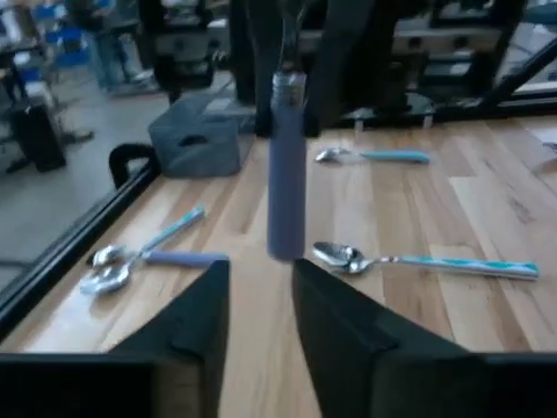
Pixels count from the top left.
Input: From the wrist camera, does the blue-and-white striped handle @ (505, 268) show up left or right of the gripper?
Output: right
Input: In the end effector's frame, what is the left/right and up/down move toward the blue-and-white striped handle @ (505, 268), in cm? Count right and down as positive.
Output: (21.1, 9.0)
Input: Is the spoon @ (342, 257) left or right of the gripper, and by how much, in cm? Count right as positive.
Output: 8.9
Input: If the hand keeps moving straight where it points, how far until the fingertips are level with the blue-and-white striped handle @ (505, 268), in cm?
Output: 17.1
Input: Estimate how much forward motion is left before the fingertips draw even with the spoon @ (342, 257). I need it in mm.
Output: 208
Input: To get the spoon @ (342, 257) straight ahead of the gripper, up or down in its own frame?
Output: down
